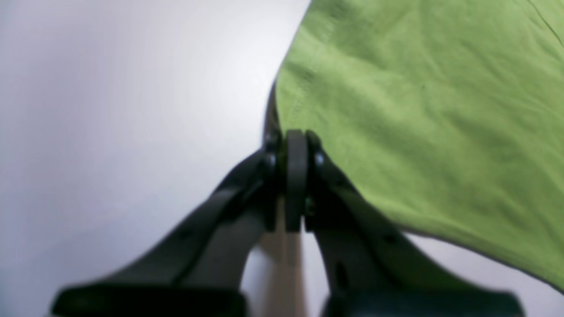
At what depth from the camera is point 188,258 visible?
0.179 feet

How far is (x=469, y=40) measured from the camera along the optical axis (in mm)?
158

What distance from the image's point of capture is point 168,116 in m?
0.114

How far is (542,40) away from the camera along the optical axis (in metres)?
0.169

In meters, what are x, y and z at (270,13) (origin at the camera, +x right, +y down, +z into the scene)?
(-0.009, -0.081, 0.131)

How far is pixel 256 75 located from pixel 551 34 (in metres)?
0.221

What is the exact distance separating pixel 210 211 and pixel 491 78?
0.644 feet

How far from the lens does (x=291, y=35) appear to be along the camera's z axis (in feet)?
0.433

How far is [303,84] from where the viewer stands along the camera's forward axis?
130mm

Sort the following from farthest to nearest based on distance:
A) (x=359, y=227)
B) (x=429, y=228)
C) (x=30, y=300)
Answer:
(x=429, y=228) → (x=30, y=300) → (x=359, y=227)

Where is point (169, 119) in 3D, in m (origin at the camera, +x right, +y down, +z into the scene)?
(-0.056, -0.020, 0.114)

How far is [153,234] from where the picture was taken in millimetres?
107

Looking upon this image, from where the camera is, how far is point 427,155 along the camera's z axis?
13.9cm

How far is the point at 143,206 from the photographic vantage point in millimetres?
108

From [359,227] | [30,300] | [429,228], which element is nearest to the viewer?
[359,227]

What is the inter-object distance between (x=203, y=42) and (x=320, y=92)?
0.215ft

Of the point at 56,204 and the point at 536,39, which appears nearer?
the point at 56,204

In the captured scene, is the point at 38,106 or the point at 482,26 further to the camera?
the point at 482,26

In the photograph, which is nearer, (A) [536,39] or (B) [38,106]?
(B) [38,106]

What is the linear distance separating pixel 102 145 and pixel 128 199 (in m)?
0.027

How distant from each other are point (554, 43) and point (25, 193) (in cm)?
32.9

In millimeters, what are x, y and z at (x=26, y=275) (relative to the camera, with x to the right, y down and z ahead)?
(-107, 47, 96)
